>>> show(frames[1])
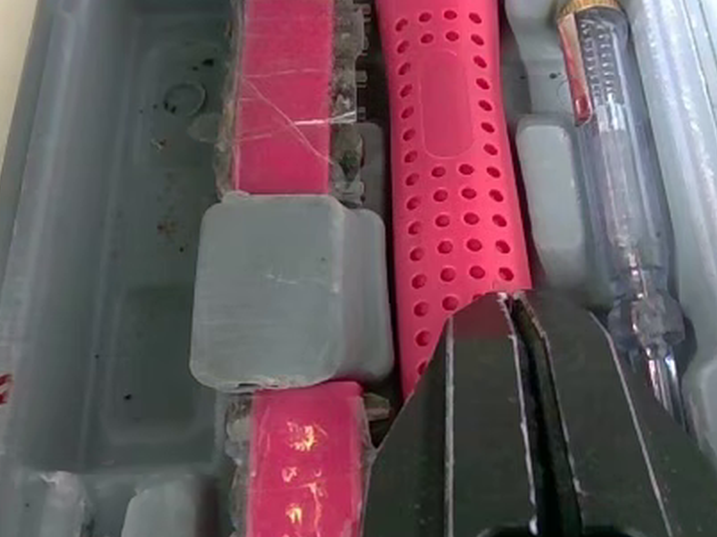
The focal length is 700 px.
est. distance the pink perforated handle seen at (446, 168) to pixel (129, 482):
7 cm
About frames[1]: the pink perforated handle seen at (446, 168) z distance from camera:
11 cm
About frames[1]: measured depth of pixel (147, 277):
12 cm
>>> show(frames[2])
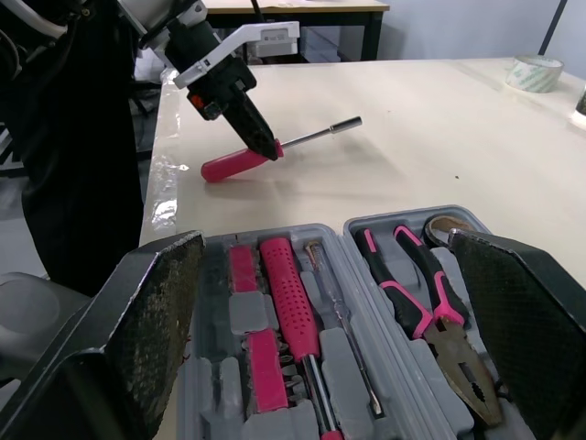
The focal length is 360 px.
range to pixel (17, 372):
30 cm
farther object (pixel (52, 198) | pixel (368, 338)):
pixel (52, 198)
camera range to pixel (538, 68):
62 cm
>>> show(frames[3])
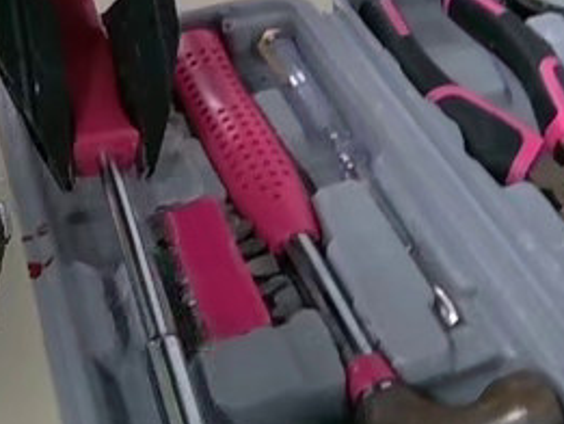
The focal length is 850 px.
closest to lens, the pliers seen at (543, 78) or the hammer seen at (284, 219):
the hammer
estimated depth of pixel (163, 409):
20 cm
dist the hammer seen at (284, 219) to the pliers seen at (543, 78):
11 cm
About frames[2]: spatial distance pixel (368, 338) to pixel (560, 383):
16 cm
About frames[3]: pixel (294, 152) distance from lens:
27 cm
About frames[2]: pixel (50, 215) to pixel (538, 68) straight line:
103 cm
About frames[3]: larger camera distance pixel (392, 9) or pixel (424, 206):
pixel (392, 9)
